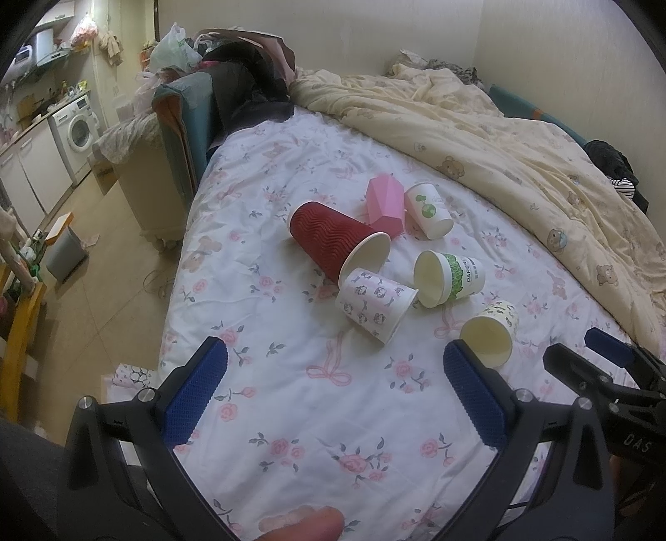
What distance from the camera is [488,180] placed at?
1.514 feet

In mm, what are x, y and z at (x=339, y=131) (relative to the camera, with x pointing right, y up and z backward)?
(15, 388, -663)

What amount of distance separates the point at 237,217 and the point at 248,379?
0.250m

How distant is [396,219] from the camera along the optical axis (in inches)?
14.36

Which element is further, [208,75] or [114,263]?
[114,263]

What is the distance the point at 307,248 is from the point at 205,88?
1.488 ft

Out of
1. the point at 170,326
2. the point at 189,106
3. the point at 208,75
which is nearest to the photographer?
the point at 170,326

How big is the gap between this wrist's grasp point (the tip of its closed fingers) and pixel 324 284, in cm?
19.5

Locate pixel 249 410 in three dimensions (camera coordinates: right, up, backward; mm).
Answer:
(-82, -138, -209)

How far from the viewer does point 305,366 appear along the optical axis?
254 millimetres

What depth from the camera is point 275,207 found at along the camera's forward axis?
1.355 ft

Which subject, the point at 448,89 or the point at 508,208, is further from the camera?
the point at 448,89

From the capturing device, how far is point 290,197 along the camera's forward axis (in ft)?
1.416

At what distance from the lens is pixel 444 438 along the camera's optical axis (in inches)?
8.14

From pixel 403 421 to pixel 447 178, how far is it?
51.4 cm

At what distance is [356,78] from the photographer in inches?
41.12

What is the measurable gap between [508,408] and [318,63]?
169.5 centimetres

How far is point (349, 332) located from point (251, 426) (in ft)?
0.493

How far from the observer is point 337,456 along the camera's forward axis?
0.191 metres

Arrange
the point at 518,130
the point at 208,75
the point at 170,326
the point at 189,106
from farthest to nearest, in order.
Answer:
the point at 518,130 > the point at 208,75 > the point at 189,106 > the point at 170,326

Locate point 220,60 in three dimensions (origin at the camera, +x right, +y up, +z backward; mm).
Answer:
(-467, 850, -715)

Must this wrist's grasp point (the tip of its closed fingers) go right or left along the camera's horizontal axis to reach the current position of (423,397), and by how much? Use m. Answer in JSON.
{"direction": "right", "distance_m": 0.097}

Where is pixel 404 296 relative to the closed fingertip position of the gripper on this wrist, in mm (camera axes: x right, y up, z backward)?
(69, 5, -115)

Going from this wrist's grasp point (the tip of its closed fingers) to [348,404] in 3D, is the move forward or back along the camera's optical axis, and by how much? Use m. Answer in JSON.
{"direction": "forward", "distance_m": 0.100}

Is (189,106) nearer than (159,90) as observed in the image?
No

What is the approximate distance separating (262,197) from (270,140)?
0.231 meters

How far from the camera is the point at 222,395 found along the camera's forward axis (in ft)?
0.709
